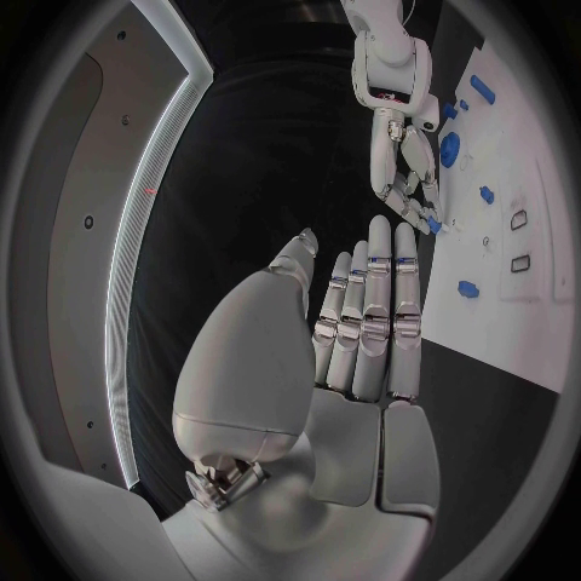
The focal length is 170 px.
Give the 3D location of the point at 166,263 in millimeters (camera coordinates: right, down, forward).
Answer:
(-804, -140, 854)

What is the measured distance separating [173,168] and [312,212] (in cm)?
125.8

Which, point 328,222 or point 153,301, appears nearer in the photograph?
point 328,222

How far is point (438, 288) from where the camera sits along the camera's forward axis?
0.206 meters

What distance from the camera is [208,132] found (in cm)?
90.5

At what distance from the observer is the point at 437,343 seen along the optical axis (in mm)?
185

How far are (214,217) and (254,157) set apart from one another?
1.063 feet

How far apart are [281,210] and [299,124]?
1.389ft

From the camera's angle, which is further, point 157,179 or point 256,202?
point 157,179

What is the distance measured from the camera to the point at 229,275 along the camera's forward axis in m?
0.702

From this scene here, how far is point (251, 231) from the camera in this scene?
2.269ft

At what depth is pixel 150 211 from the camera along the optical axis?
1.032 m

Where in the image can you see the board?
(523, 309)

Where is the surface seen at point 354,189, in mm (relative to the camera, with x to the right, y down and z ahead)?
(247, -329, 590)

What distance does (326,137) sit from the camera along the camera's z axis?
62.9 centimetres

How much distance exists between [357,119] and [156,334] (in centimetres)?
149.6

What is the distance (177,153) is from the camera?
1.021 meters

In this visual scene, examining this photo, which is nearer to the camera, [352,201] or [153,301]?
[352,201]
